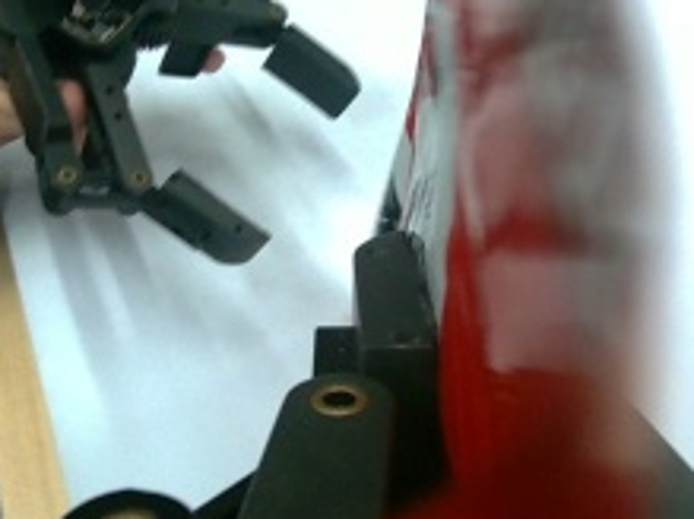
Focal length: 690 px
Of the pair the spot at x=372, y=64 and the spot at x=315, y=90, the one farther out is the spot at x=372, y=64.
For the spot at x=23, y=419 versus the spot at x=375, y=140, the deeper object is the spot at x=375, y=140.
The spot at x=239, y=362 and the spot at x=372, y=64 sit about 18 cm from each other.
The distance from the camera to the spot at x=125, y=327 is 29 cm.
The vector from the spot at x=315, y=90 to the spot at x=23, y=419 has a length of 18 cm.
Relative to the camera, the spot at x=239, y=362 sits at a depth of 27 cm.
